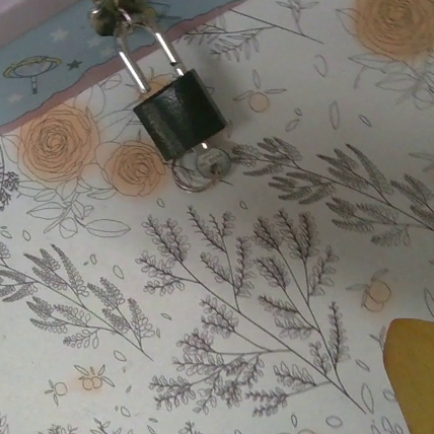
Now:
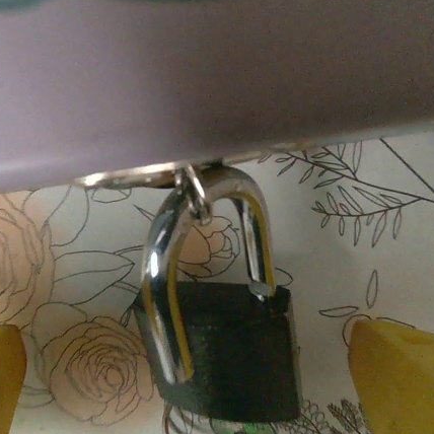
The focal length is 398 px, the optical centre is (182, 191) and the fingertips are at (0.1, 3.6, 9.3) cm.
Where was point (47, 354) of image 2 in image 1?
[106, 169]
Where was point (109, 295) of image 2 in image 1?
[127, 130]
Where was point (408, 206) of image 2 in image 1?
[257, 34]
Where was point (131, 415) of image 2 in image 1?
[158, 184]
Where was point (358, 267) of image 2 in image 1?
[244, 71]
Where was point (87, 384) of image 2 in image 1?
[131, 177]
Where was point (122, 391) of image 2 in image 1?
[149, 174]
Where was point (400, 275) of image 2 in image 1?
[267, 67]
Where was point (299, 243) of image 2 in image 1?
[211, 72]
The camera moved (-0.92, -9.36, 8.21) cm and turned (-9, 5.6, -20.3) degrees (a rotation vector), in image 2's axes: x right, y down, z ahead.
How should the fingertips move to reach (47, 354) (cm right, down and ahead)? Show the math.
Match in image 1: (106, 169)
Lens distortion: small
With the camera's turn undone = (106, 169) rotated by (9, -5.6, 20.3) degrees = (87, 72)
Shift in y = 72 − 354 = -282 px
Pixels from centre = 72 − 191 = -119 px
Depth = (focal length × move down − pixels from centre × move ahead) ÷ shift = (398 × (-9.36) − (-119) × 8.21) ÷ (-282) = (-3725.28 − (-976.99)) ÷ (-282) = -2748.29 ÷ (-282) = 9.7 cm
Right of the camera = (x − centre x) × depth ÷ focal length = (47 − 182) × 9.7 ÷ 398 = -3.3 cm
Down from the camera = (y − centre y) × depth ÷ focal length = (354 − 191) × 9.7 ÷ 398 = 4.0 cm
From the fingertips = (right, down, depth) − fingertips = (-3.3, 4.0, 9.7) − (0.1, 3.6, 9.3) = (-3.4, 0.4, 0.4) cm
If I closed now, would that point be between the fingertips? maybe
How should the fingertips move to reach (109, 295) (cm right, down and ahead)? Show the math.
Match in image 1: (127, 130)
Lens distortion: small
With the camera's turn undone = (127, 130) rotated by (9, -5.6, 20.3) degrees = (122, 40)
Shift in y = 40 − 295 = -255 px
Pixels from centre = 40 − 191 = -151 px
Depth = (focal length × move down − pixels from centre × move ahead) ÷ shift = (398 × (-9.36) − (-151) × 8.21) ÷ (-255) = (-3725.28 − (-1239.71)) ÷ (-255) = -2485.57 ÷ (-255) = 9.7 cm
Right of the camera = (x − centre x) × depth ÷ focal length = (109 − 182) × 9.7 ÷ 398 = -1.8 cm
Down from the camera = (y − centre y) × depth ÷ focal length = (295 − 191) × 9.7 ÷ 398 = 2.5 cm
From the fingertips = (right, down, depth) − fingertips = (-1.8, 2.5, 9.7) − (0.1, 3.6, 9.3) = (-1.9, -1.1, 0.4) cm
If I closed now, would that point be between the fingertips? maybe
